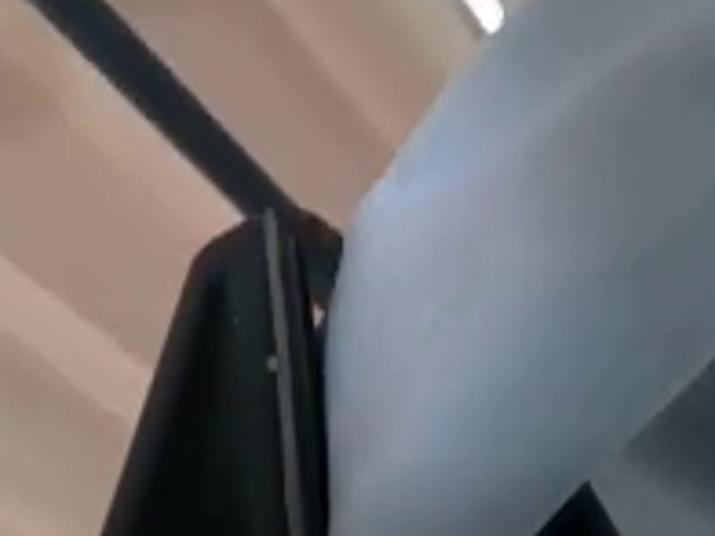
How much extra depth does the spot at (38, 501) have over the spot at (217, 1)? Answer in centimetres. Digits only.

32.7

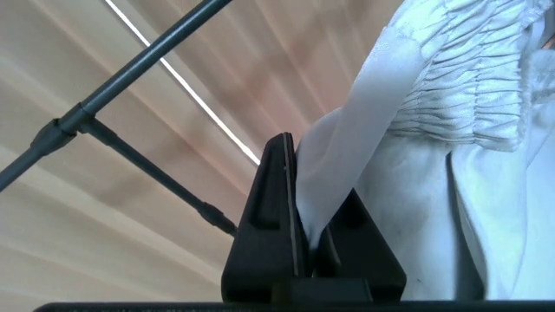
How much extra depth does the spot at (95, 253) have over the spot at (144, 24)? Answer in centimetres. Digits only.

26.2

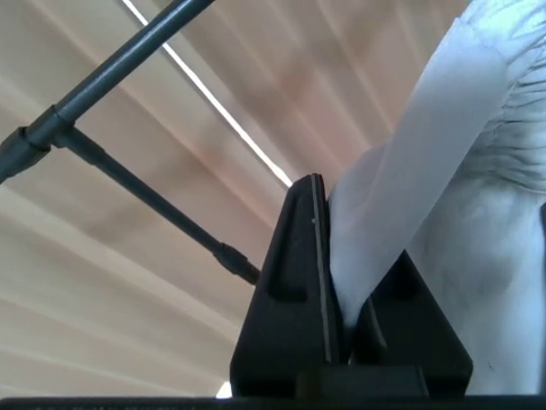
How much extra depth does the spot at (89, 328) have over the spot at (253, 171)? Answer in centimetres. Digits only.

15.6

